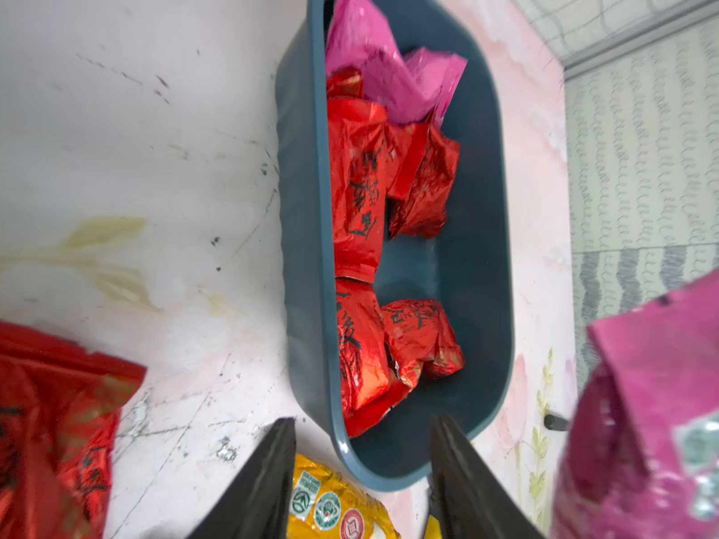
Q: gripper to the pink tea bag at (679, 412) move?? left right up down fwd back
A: 8.3 cm to the right, 1.9 cm up, 0.8 cm back
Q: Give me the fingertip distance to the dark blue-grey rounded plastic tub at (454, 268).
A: 17.6 cm
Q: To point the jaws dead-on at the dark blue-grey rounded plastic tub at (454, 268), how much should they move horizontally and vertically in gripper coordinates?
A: 7.5 cm to the right, 2.8 cm down
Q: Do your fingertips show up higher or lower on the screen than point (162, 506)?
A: higher
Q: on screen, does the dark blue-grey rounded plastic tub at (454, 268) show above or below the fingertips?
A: above
